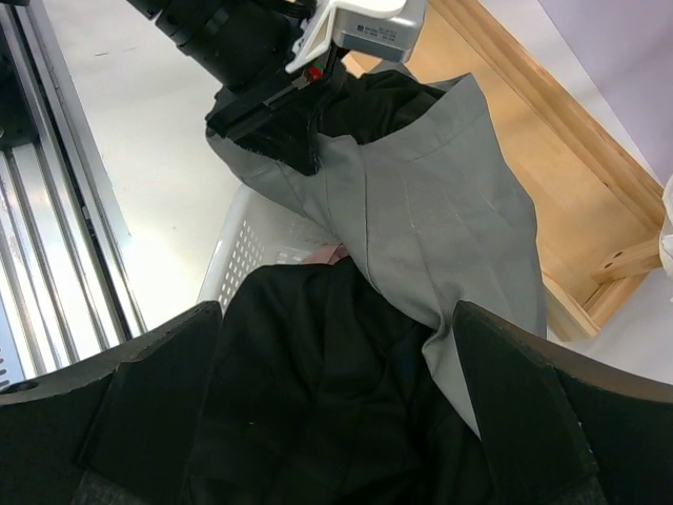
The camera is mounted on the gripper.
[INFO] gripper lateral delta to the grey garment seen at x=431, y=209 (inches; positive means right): +3.1
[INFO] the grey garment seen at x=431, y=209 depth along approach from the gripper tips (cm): 17.5
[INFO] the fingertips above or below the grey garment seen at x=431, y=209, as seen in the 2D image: below
